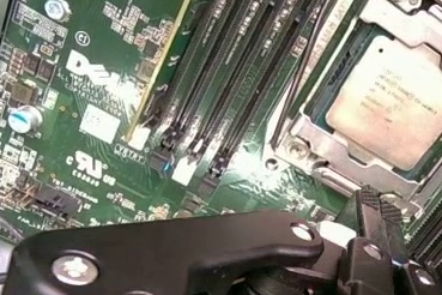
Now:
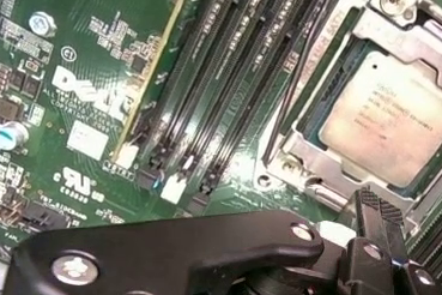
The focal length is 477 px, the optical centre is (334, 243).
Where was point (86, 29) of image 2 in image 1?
[100, 14]
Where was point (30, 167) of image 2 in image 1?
[43, 150]
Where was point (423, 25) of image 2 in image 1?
[428, 10]
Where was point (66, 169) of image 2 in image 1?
[78, 153]
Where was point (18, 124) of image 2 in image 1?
[32, 107]
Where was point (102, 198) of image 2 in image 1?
[113, 181]
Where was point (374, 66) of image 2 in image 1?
[380, 50]
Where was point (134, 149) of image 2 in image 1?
[146, 131]
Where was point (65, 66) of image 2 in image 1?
[79, 50]
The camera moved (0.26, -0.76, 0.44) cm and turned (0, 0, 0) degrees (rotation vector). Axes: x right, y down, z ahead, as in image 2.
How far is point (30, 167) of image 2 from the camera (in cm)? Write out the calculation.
Match in image 1: (43, 150)
Lens distortion: too large to triangulate
Depth ≈ 18.8 cm
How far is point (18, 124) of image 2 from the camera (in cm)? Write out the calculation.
Match in image 1: (32, 107)
Lens distortion: too large to triangulate
Depth ≈ 17.9 cm
